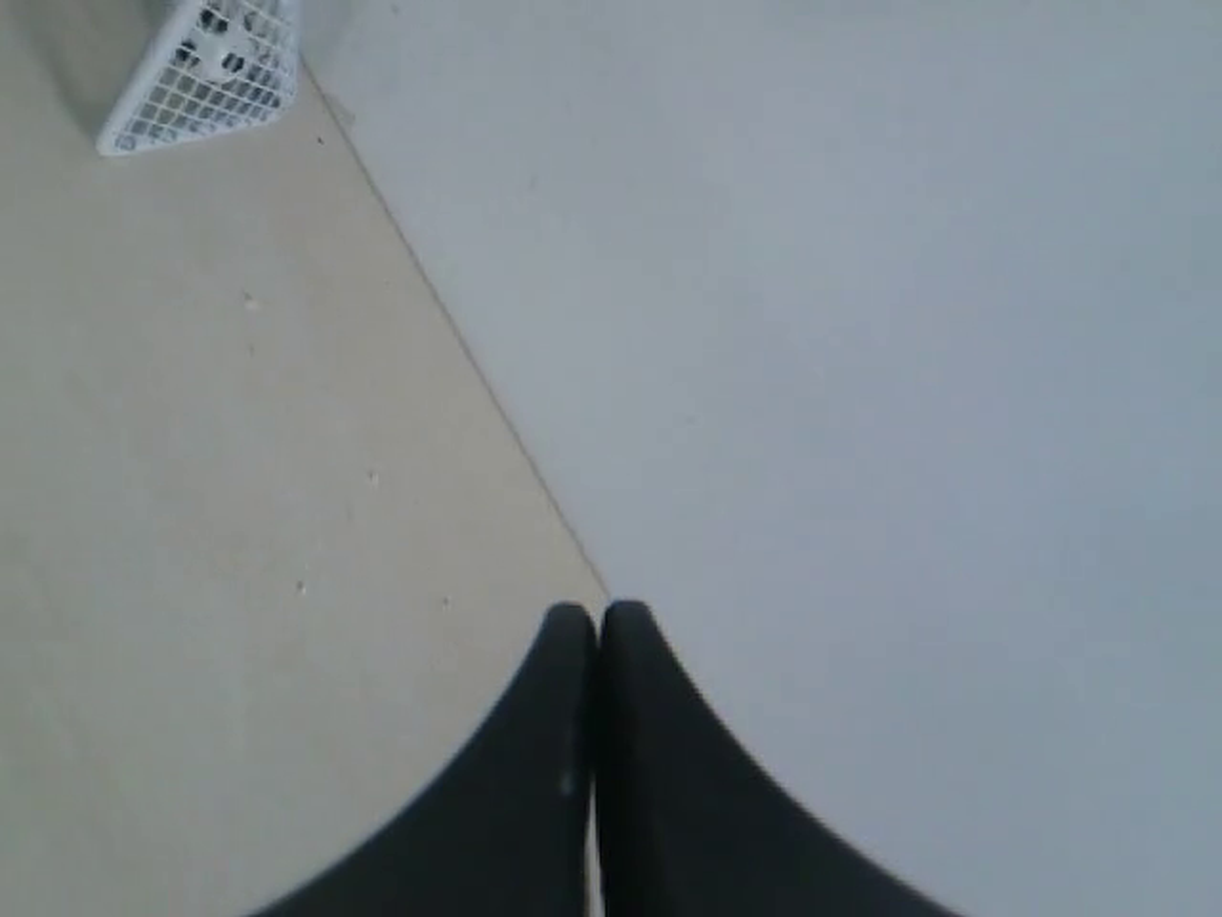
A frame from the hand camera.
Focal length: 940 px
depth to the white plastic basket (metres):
0.36
